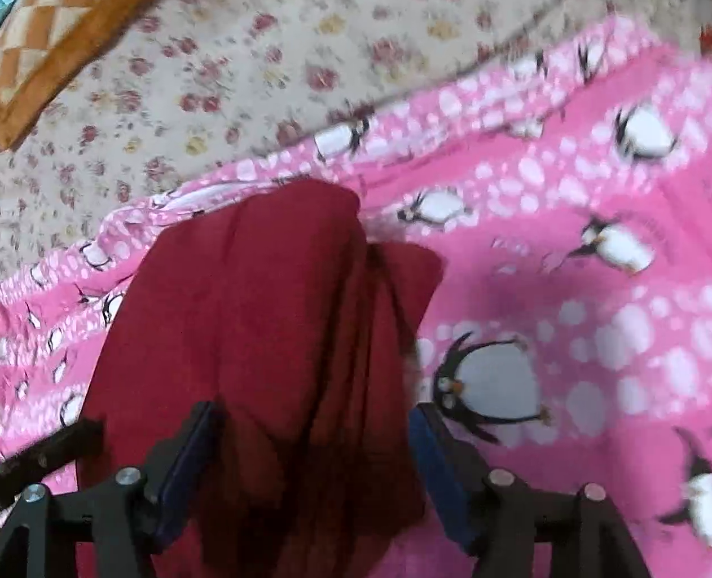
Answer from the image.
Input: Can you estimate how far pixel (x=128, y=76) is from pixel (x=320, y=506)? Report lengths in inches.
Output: About 17.8 inches
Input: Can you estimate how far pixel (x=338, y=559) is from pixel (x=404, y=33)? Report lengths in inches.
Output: About 14.0 inches
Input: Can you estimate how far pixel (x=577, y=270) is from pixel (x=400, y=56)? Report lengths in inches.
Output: About 8.7 inches
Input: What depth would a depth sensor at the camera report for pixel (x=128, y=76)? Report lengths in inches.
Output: About 11.2 inches
